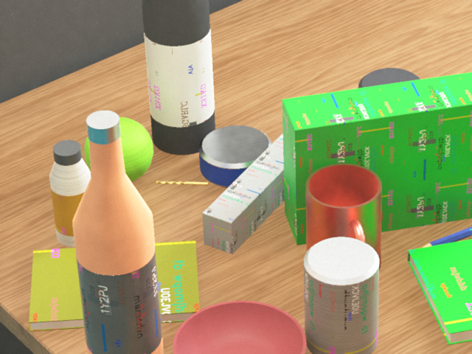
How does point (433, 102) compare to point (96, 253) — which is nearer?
point (96, 253)

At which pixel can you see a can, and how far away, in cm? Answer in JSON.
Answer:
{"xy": [230, 153], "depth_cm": 200.9}

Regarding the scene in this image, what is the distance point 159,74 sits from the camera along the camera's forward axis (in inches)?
79.18

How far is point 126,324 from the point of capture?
5.550ft

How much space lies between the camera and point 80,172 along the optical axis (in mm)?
1888

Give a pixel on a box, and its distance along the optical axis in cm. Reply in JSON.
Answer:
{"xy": [246, 201], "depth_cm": 191.8}

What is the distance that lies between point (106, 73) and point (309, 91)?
10.23 inches

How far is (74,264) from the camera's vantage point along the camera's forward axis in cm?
189.1

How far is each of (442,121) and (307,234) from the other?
0.611 ft

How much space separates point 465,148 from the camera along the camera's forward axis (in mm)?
1892

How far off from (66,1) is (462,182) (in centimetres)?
57.7

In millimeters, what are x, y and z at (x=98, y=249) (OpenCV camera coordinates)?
(-128, 68, 1639)

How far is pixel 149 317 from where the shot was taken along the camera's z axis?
1.703 meters

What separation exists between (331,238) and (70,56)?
0.609m

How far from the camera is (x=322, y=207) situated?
1809 millimetres

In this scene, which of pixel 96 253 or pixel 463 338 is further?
pixel 463 338

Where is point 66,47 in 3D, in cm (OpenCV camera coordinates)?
(-21.4, -16.3, 222.3)

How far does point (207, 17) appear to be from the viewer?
1.989 metres

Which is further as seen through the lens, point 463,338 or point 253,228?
point 253,228
